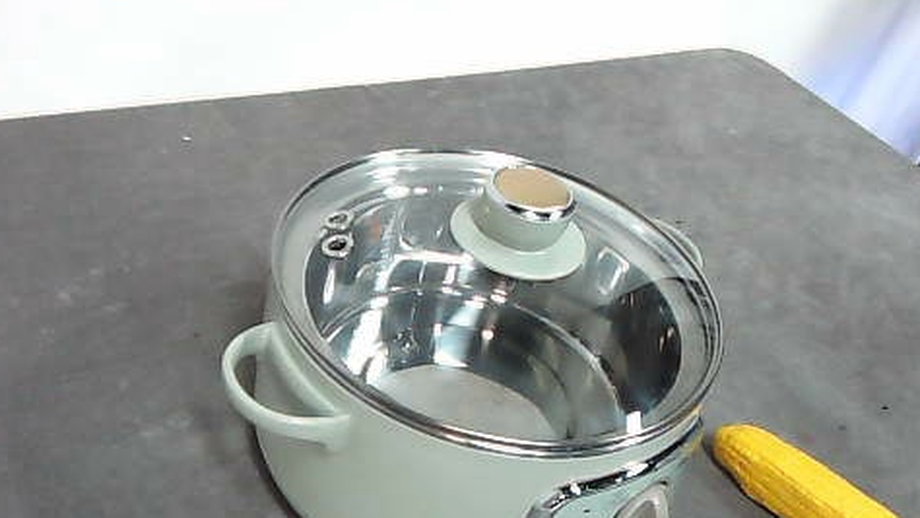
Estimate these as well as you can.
Query: Longest visible extent of the lid? I need it in mm. A rough figure will do. Tell me briefly.
Result: around 235 millimeters
Query: If I'm looking through this camera, how far away is the pot? I need it in mm. A rough figure will do. Tell me briefly.
Result: Close to 577 millimeters.
Query: What's the camera's distance to the lid? I need it in mm. A rough figure will do. Tell me briefly.
Result: About 556 millimeters.
